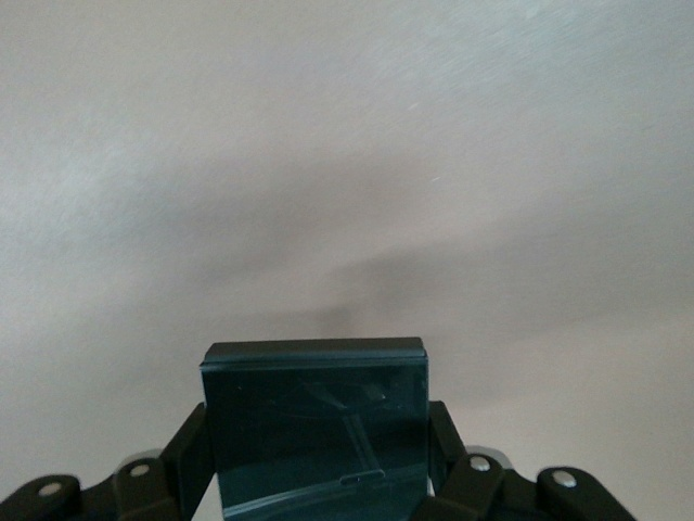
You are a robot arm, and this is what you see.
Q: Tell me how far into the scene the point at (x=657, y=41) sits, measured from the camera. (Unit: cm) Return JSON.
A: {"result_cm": 17.0}
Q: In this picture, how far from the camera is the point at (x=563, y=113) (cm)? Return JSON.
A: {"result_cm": 17.9}
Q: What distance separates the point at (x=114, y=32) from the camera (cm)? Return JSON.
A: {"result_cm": 17.2}
